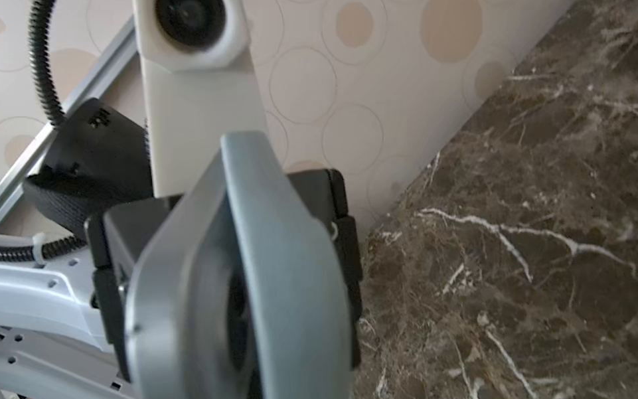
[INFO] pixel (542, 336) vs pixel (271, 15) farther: Pixel (271, 15)
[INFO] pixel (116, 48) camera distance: 59.5cm
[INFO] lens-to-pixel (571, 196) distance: 44.2cm
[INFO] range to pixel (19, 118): 61.4cm
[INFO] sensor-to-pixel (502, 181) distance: 53.3cm
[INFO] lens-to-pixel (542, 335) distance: 36.7cm
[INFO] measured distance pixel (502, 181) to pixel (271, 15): 38.1cm
